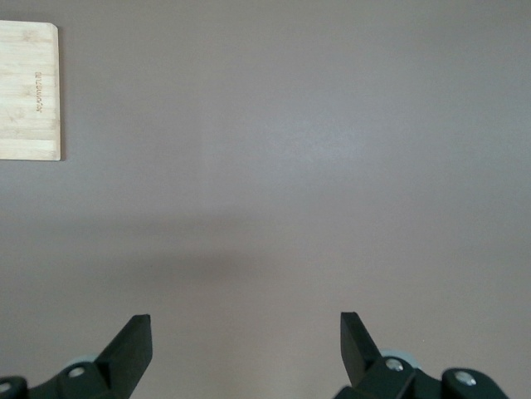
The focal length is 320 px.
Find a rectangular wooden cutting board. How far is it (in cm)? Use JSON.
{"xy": [30, 116], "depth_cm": 57.5}
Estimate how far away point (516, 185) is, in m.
0.607
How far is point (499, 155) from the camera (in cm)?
60.1
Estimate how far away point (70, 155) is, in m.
0.594
